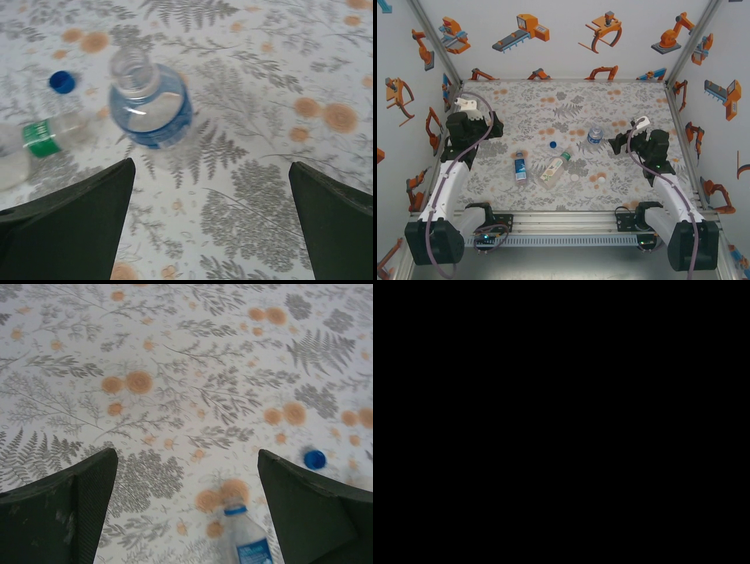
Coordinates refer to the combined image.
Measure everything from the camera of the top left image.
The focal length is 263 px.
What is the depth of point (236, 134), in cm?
31.4
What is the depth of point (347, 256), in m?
0.085
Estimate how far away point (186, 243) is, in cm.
26.8
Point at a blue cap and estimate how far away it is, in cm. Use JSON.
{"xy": [63, 81], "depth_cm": 35.6}
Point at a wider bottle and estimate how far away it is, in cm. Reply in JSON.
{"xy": [33, 144], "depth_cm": 28.0}
